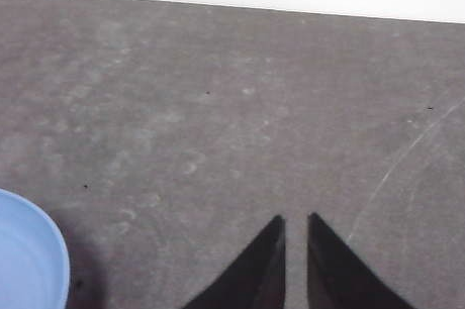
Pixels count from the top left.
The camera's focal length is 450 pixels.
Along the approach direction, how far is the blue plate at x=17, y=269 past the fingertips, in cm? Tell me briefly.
10.0 centimeters from the fingertips.

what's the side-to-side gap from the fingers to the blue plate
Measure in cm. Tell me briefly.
Approximately 15.2 centimeters to the left.

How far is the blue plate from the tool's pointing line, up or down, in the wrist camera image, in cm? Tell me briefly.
A correction of 9.4 centimeters down.

